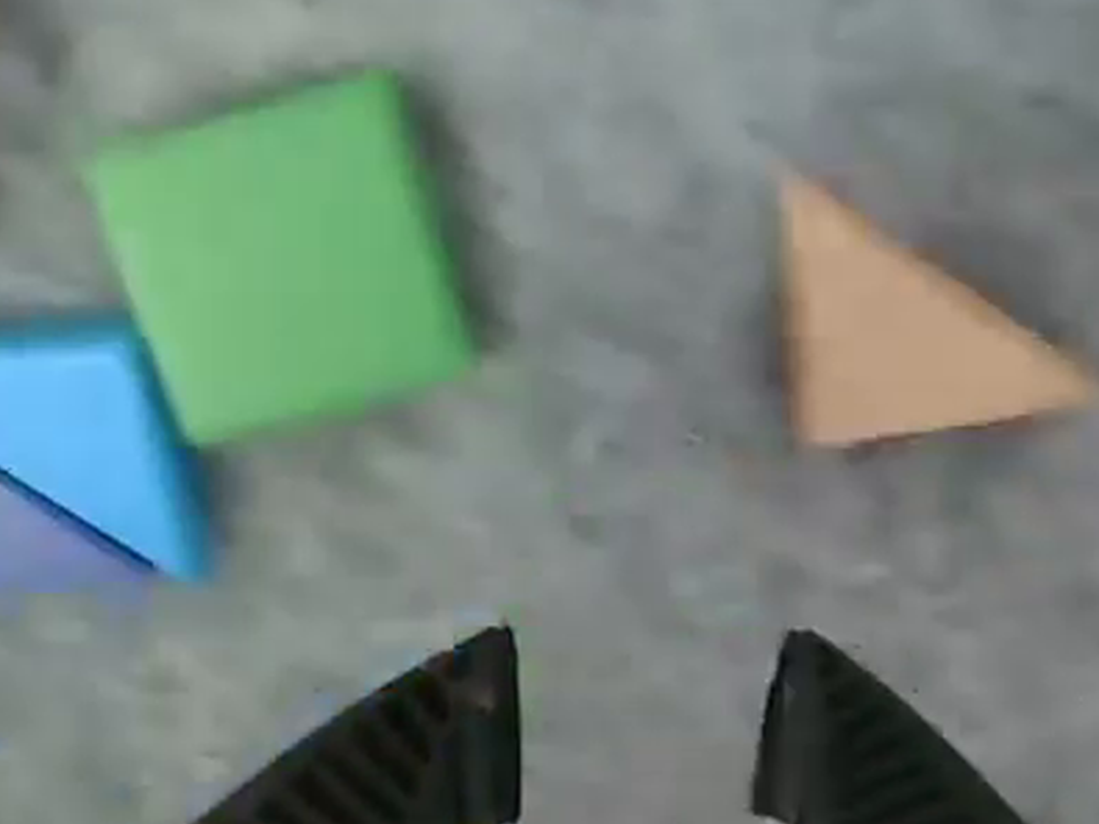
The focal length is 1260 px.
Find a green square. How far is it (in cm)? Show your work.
Pixel: (274, 226)
Edges: (238, 112), (326, 417)
Span in pixels = √((326 - 238)² + (417 - 112)²) = 317 px
Actual span ≈ 3.5 cm
Distance = focal length × actual span / span in pixels = 1260 × 3.5 / 317 = 13.9 cm
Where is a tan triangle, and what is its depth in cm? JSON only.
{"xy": [900, 346], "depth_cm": 14.3}
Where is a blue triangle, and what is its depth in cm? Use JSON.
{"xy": [59, 402], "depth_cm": 15.0}
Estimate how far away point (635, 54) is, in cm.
13.8
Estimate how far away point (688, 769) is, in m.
0.180
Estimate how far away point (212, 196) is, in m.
0.137
